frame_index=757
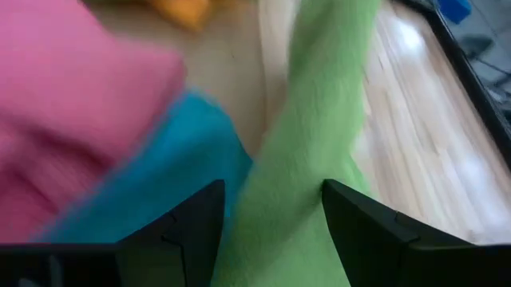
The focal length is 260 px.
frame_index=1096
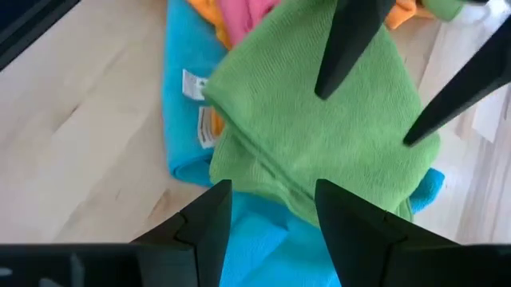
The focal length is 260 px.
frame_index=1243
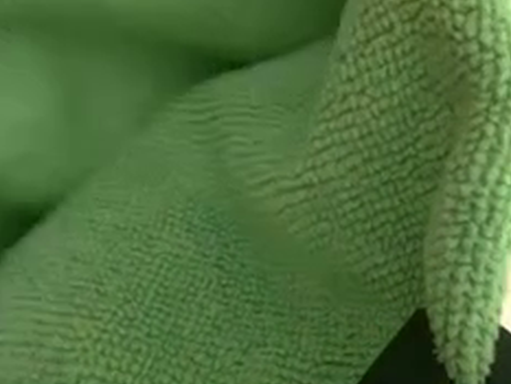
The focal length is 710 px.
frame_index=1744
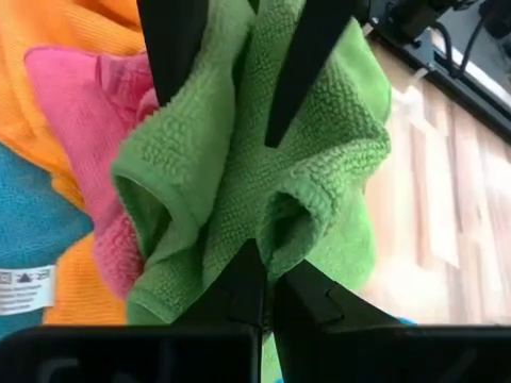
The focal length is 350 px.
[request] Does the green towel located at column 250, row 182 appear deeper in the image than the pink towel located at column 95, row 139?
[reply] no
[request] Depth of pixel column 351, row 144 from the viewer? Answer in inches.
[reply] 3.5 in
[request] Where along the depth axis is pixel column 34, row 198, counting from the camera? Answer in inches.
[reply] 6.7 in
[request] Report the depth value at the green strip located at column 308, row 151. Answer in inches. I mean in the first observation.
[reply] 4.1 in
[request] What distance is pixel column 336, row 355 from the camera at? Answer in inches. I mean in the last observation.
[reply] 2.1 in
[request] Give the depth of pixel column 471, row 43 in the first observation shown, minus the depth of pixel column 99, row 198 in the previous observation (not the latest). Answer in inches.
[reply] 13.0 in
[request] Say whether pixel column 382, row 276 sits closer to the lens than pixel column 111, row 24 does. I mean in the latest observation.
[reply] no
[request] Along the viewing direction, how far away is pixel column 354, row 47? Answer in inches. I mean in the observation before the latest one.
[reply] 4.3 in
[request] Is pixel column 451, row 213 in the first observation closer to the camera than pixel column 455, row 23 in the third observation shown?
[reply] no
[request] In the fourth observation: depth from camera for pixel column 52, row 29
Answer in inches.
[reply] 7.8 in
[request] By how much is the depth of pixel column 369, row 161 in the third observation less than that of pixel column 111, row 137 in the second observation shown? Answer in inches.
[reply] 3.7 in
